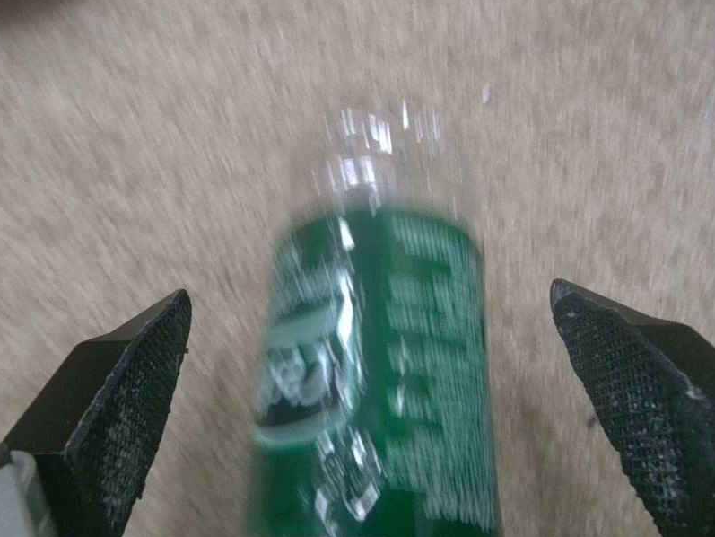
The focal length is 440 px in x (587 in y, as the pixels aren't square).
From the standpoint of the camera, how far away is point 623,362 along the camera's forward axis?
0.099 meters

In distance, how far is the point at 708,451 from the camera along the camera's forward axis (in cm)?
7.9

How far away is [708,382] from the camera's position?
0.272ft

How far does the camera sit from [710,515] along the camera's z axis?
7.9cm

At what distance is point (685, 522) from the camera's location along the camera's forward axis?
0.272ft

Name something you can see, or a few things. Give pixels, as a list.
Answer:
- clear plastic bottle (378, 361)

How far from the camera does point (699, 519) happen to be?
8.1 centimetres

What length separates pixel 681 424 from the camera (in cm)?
8.4

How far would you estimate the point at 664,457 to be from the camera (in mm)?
88

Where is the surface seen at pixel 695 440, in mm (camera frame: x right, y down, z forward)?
(62, 24, 81)
